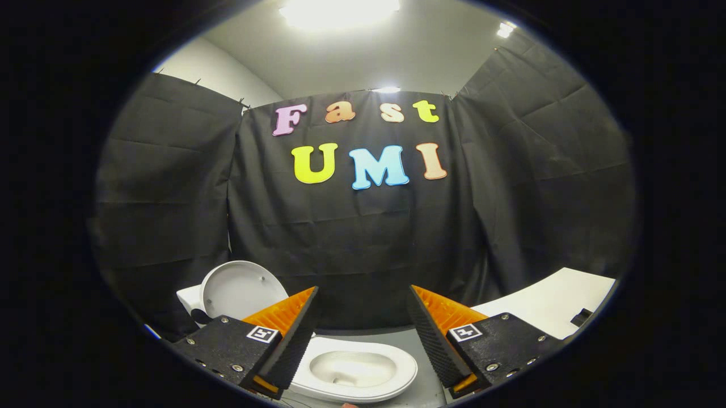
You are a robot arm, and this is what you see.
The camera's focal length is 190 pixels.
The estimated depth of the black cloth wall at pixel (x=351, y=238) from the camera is 1.067 m.
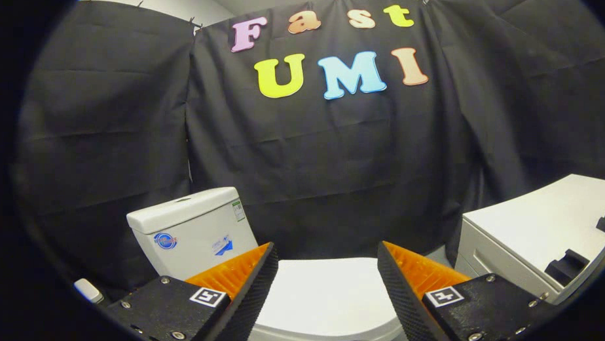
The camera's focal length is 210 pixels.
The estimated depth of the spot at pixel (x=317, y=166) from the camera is 1.117 m.
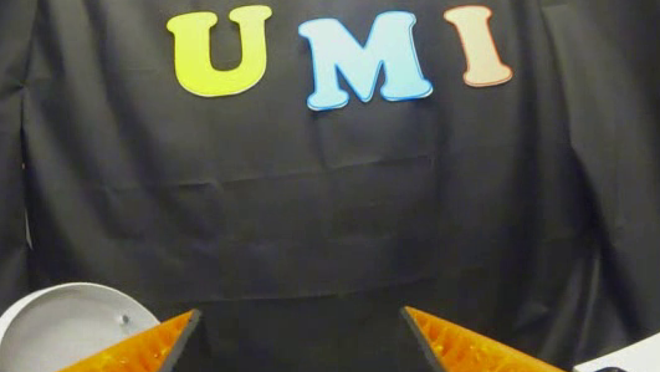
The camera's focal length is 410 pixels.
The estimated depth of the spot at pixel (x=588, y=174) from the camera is 0.942 m.
